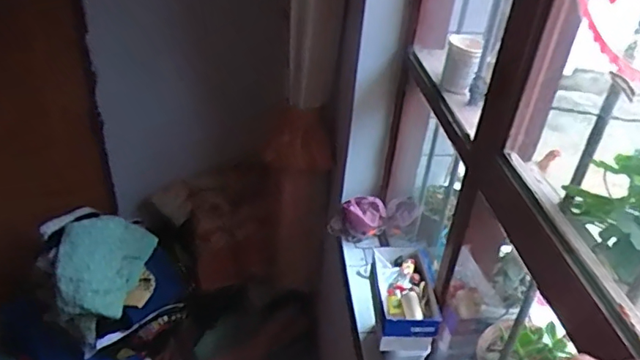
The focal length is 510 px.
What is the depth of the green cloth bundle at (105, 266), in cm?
153.0
